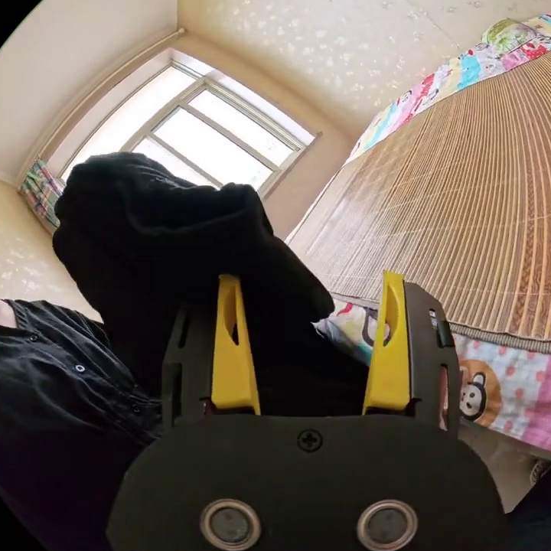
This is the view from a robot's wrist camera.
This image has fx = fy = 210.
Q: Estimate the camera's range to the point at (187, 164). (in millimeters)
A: Roughly 1813 mm.
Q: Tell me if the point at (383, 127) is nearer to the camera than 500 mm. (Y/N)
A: N
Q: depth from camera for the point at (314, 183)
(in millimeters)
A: It's roughly 1800 mm from the lens.
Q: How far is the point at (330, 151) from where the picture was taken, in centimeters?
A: The depth is 182.9 cm.
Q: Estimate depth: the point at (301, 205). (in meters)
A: I'd say 1.786 m.
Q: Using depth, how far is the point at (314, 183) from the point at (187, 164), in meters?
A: 1.209 m
